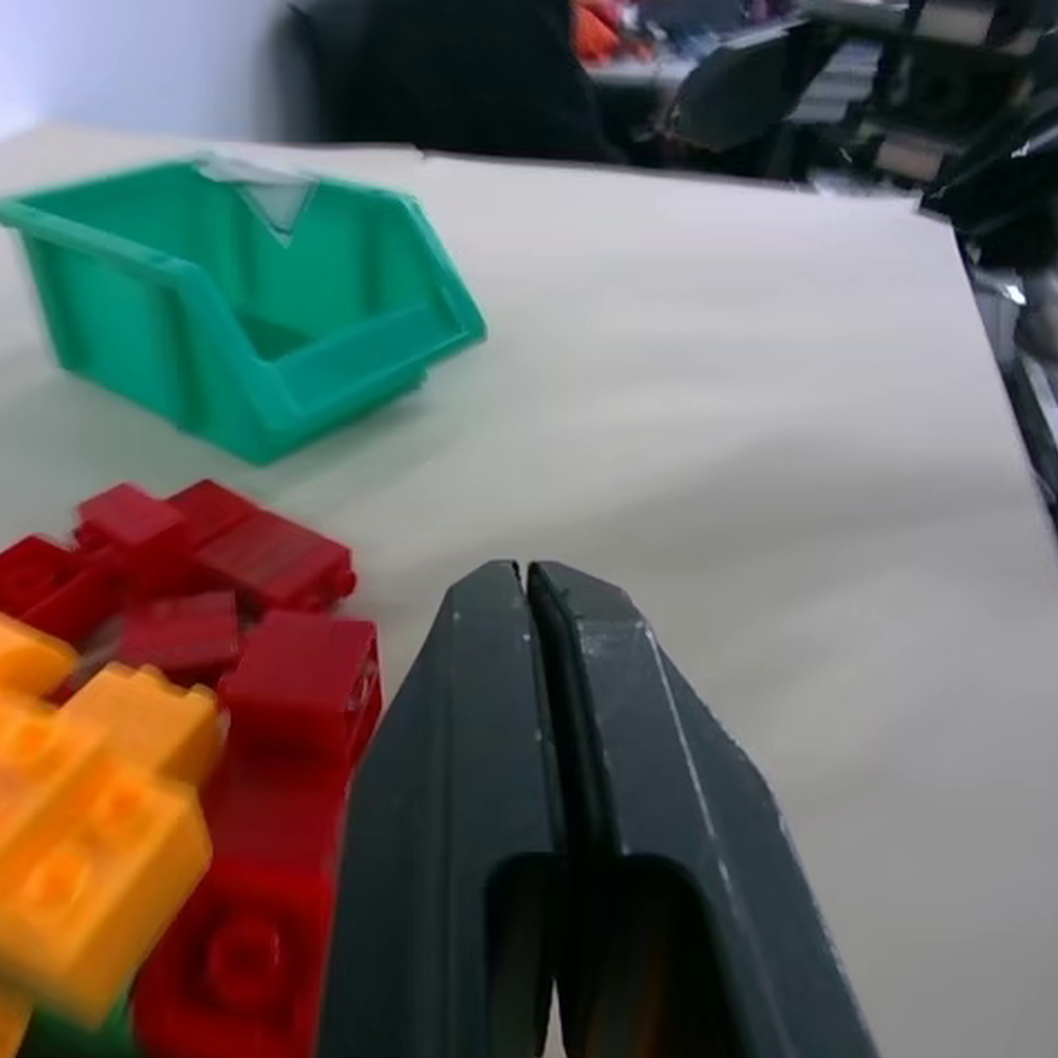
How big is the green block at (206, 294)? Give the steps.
Actual size: about 16.2 cm
Edge pixels: (63, 365), (405, 196)
Apparent size = sqrt((405 - 63)^2 + (365 - 196)^2) = 381 px
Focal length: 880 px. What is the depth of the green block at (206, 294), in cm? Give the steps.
Distance = focal length * actual size / apparent size = 880 * 16.2 / 381 = 37.4 cm
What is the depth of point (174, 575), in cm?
23.7
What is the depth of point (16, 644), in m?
0.19
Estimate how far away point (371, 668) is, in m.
0.21
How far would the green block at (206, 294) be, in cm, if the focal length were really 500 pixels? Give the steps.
Distance = focal length * actual size / apparent size = 500 * 16.2 / 381 = 21.3 cm
